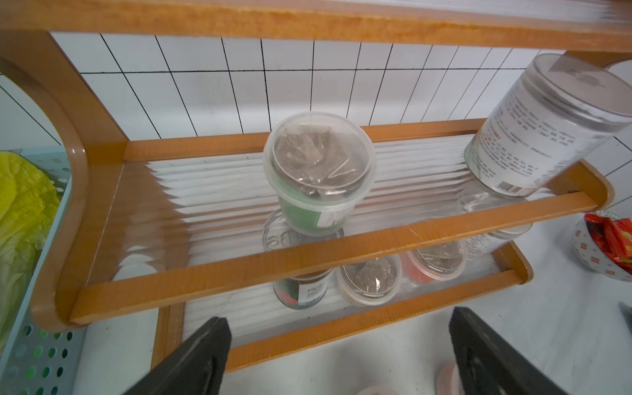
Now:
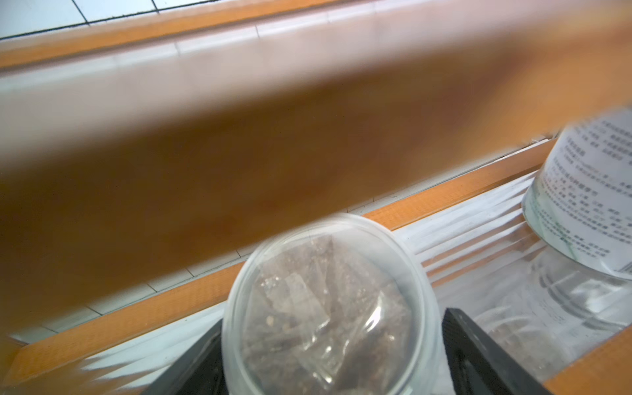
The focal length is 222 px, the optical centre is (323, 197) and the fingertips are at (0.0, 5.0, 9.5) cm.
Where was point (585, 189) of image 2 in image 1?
[496, 135]
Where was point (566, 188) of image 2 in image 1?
[488, 134]
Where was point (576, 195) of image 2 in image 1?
[491, 139]
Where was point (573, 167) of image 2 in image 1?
[495, 121]
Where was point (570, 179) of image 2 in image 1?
[492, 129]
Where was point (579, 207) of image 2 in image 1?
[490, 146]
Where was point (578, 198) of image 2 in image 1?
[491, 140]
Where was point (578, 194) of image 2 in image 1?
[492, 138]
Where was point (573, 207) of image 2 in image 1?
[487, 146]
